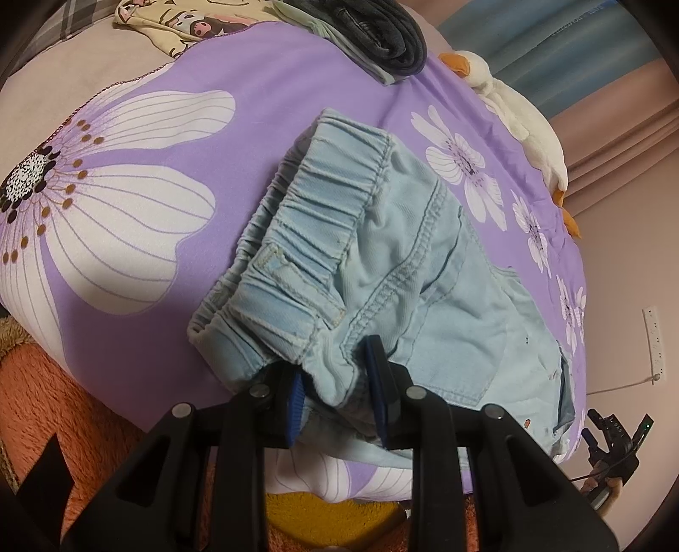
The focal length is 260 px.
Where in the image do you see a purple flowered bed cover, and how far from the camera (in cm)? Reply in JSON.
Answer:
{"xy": [263, 85], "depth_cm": 14.9}

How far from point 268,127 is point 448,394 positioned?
7.95 inches

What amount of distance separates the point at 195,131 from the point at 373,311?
132 millimetres

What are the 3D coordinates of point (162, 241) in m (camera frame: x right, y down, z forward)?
(-0.073, -0.015, 0.089)

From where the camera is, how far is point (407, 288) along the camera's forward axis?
115 millimetres

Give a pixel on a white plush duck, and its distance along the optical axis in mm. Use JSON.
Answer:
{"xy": [522, 114], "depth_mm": 568}

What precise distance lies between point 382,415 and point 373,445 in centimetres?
5.4

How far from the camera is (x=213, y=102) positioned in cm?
12.1

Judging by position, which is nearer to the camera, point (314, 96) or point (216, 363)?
point (216, 363)

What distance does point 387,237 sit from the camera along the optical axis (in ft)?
0.350

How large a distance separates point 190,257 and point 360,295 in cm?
7.3

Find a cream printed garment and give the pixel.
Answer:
(183, 21)

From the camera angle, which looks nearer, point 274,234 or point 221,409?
point 221,409

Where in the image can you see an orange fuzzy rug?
[63, 403]

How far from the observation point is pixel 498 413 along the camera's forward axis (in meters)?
0.061

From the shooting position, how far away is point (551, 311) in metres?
0.405

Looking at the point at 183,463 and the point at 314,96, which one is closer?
the point at 183,463

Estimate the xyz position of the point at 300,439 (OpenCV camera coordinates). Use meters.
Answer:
(-0.018, 0.072, 0.099)

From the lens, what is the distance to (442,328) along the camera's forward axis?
144 mm

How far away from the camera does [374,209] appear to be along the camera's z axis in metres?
0.103

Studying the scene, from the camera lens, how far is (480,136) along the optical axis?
48.3cm
